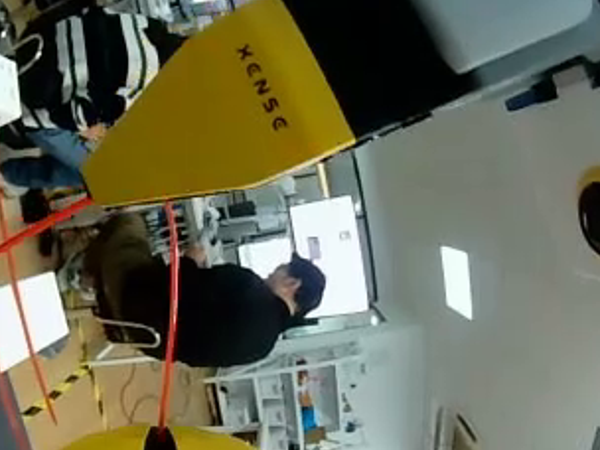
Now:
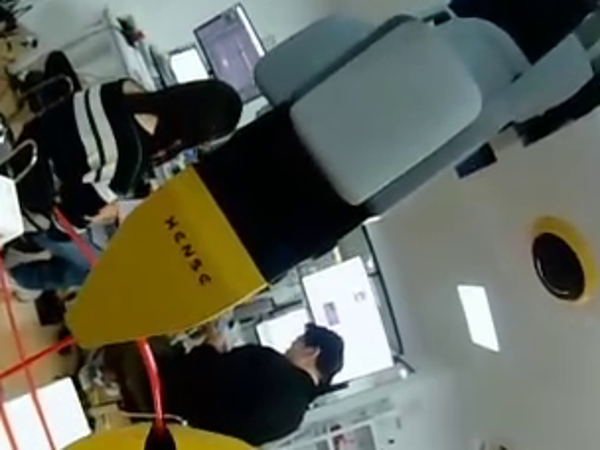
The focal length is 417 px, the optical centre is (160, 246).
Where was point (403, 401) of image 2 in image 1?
[371, 348]
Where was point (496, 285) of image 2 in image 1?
[482, 253]
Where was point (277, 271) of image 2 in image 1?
[367, 132]
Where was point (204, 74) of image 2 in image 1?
out of view
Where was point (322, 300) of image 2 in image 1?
[307, 234]
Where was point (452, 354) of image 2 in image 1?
[426, 312]
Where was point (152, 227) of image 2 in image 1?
[218, 57]
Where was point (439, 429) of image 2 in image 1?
[401, 383]
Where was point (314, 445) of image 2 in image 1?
[279, 376]
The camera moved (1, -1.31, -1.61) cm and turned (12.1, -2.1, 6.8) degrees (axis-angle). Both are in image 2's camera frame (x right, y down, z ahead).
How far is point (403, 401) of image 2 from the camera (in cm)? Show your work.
Same point in image 1: (371, 348)
Lens distortion: too large to triangulate
Depth ≈ 379.5 cm
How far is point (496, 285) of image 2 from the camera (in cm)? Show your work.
Same point in image 1: (482, 253)
Lens distortion: too large to triangulate
Depth ≈ 238.1 cm
